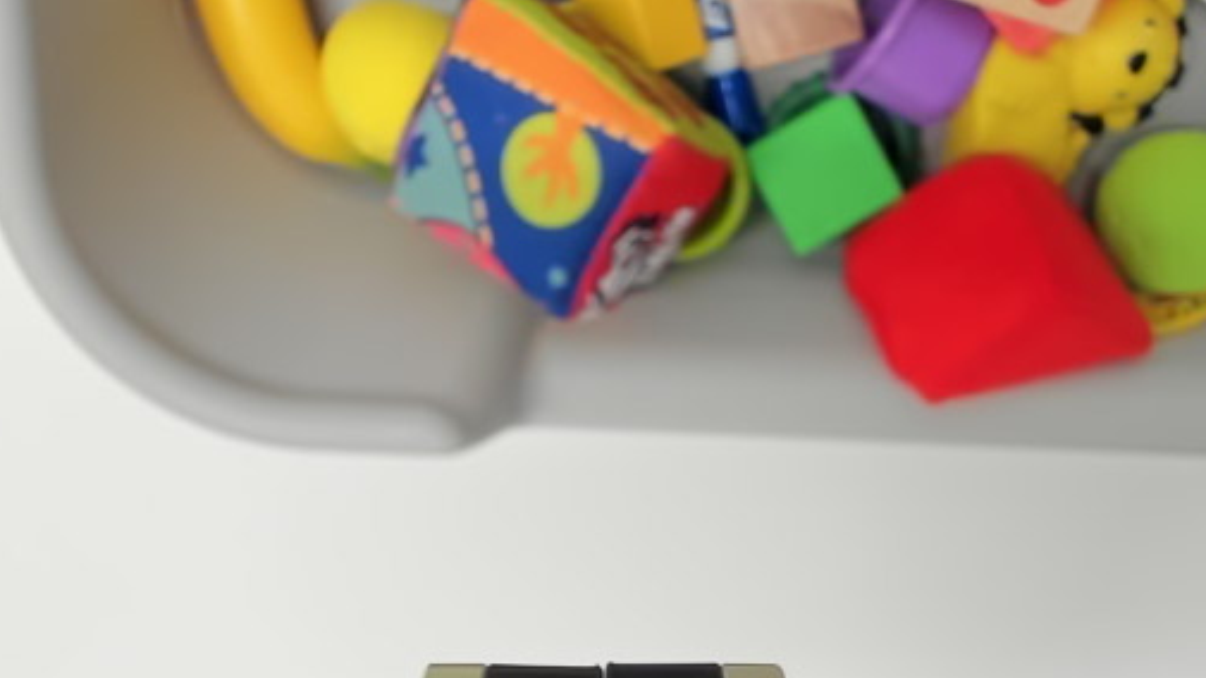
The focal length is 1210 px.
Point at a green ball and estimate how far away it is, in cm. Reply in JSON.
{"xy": [1180, 208], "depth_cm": 43.6}
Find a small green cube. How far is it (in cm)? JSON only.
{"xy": [825, 168], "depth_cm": 45.1}
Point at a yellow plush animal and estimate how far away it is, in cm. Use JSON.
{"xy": [1075, 70], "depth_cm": 44.2}
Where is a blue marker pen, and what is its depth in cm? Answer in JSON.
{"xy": [705, 8], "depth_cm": 44.9}
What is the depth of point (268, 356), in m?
0.404
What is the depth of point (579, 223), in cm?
36.7
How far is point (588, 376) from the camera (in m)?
0.438
